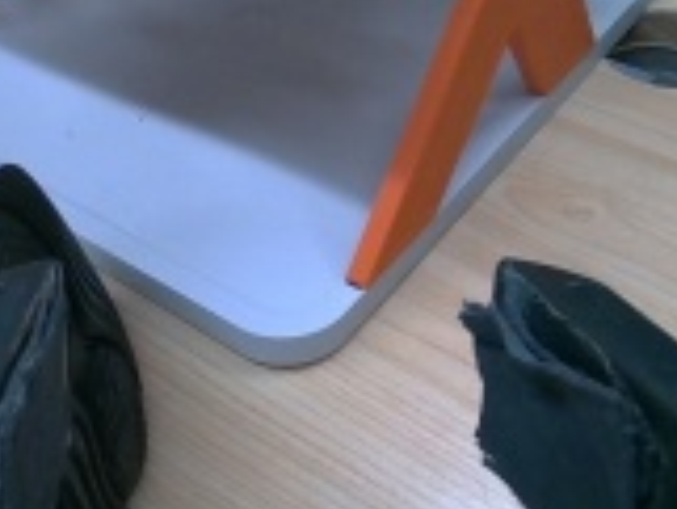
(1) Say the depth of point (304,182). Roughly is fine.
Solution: Around 30 cm
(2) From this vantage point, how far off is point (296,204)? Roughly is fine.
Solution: Around 29 cm
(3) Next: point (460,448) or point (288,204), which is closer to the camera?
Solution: Point (460,448)
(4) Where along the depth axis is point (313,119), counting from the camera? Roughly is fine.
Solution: Around 32 cm
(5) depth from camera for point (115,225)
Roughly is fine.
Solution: Around 29 cm
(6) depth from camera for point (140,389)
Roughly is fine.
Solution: Around 25 cm
